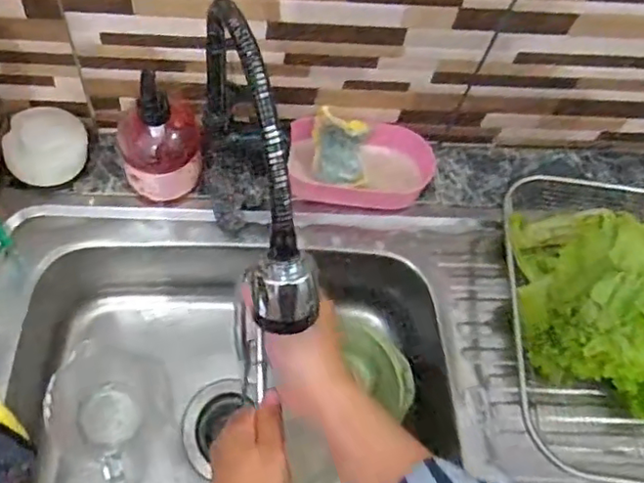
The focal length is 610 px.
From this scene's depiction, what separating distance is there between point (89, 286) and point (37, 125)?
223 mm

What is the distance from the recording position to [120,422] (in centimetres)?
67.6

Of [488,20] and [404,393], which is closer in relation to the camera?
[488,20]

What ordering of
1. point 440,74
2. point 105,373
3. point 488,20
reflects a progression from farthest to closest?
point 105,373 > point 440,74 > point 488,20

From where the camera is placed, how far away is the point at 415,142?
0.675m

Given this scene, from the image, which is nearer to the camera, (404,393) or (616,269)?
(616,269)

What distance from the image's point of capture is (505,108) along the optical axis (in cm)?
67.7

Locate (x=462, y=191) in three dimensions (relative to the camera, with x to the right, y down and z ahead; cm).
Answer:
(15.5, -6.1, 70.8)

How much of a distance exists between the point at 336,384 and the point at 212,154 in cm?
29.0

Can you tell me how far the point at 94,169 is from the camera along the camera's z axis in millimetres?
655

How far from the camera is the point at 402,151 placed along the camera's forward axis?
0.685 meters

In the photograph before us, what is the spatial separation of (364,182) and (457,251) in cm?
13.4

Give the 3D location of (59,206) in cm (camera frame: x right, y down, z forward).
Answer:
(-28.3, -3.8, 62.6)

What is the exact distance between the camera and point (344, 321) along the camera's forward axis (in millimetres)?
686

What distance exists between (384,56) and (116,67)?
0.876ft

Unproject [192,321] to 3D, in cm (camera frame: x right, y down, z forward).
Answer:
(-16.2, 9.4, 74.5)

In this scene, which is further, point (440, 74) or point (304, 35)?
point (440, 74)

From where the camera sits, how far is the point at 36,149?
23.34 inches

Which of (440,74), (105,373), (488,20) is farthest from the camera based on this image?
(105,373)

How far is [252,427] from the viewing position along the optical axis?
47.9cm

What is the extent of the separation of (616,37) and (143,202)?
0.505m

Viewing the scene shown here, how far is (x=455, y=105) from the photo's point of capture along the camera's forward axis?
66.5 centimetres

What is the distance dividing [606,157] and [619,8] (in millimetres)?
224
